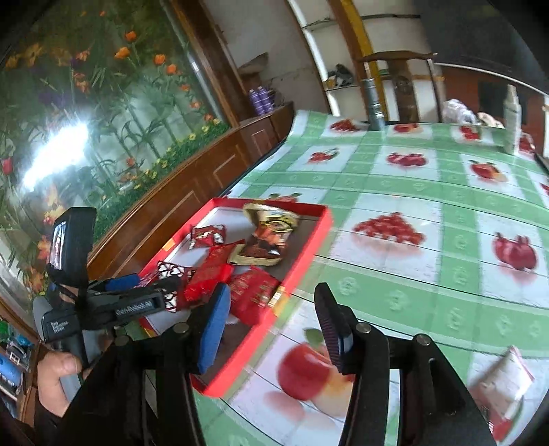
1. Tell me the distance from the viewpoint to pixel (392, 96). I need it in millimetres. No need to be exact.
Roughly 1060 millimetres.
2. Pixel (92, 194) and pixel (321, 299): which is further from the camera?
Pixel (92, 194).
3. Tell me how far into the scene pixel (201, 360) sits, measured from the camera. I need it in millimetres. No need to be exact.
Roughly 65 millimetres.
4. Say the depth of pixel (293, 397). I need it in millimetres. No need to be exact.
Roughly 144 millimetres.
5. Please report the distance between the lens and pixel (389, 241). I need it in millimetres. No need to be exact.
Roughly 228 millimetres.
6. Camera-to-pixel (278, 385) range, in millimetres? No need to be exact.
Roughly 157 millimetres.
7. Give me the direct distance from pixel (293, 397) to pixel (92, 194). I need it in millimetres. No need to be exact.
Roughly 1113 millimetres.
